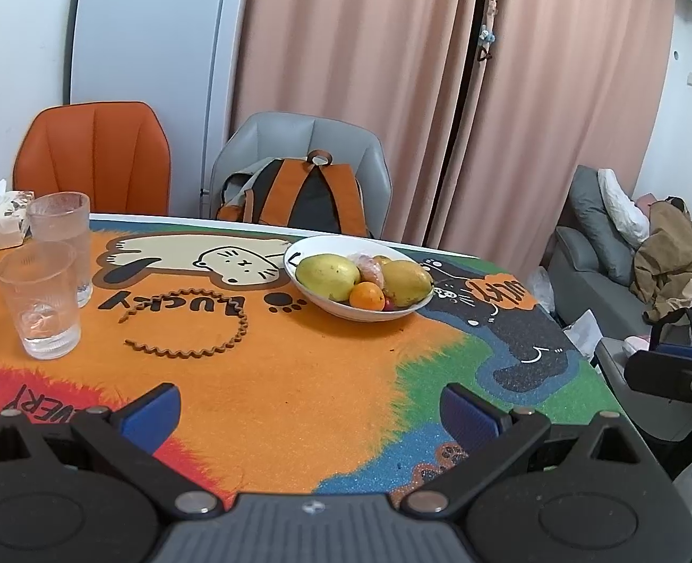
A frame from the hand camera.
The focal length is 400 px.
(1) Point (253, 341) and point (635, 179): which one is nearer to the camera?
Solution: Point (253, 341)
(2) Please report the distance between the lens and point (524, 350). Use feet.
Solution: 1.7 feet
(3) Is point (606, 139) farther from the camera than point (365, 16)?
Solution: Yes
